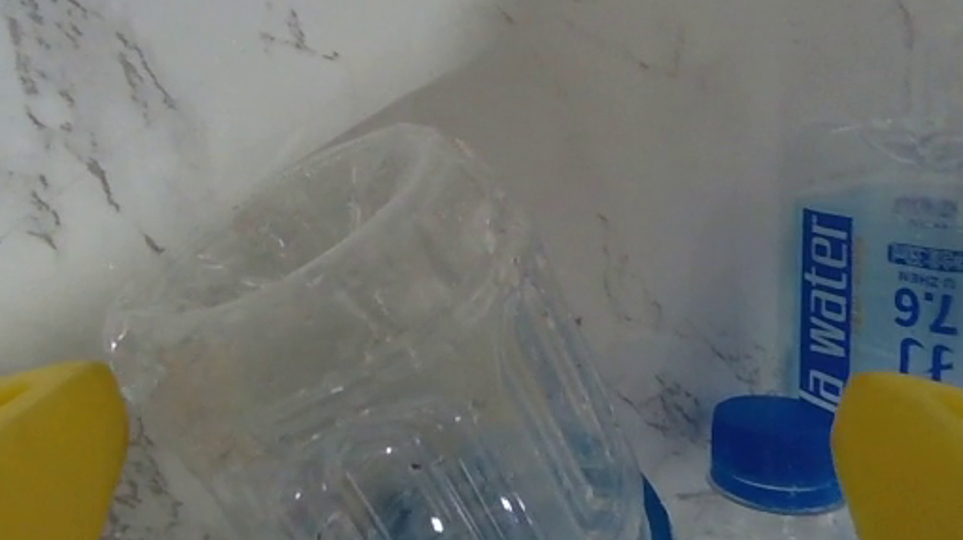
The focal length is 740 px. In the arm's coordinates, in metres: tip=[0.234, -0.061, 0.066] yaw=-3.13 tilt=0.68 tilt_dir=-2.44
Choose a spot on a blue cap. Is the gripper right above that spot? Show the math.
Blue cap: at (775, 450)
Where the gripper would land: (332, 302)
Gap right in the picture ≈ 0.097 m
Gap up in the picture ≈ -0.042 m
Picture right, in the arm's axes = (cos(yaw), sin(yaw)) = (cos(-3.13), sin(-3.13)) = (-1.000, -0.012)
Picture up, in the arm's axes = (-sin(yaw), cos(yaw)) = (0.012, -1.000)
Move = gap right * picture right + gap up * picture up = 0.097 * (-1.000, -0.012) + (-0.042) * (0.012, -1.000) = (-0.098, 0.041) m
Goal = tip + move = (0.234, -0.061) + (-0.098, 0.041) = (0.136, -0.020) m
Length of the move = sqrt((-0.098)^2 + 0.041^2) = 0.106 m
Lined up (within 0.02 m)? 0.106 >= 0.02, so no
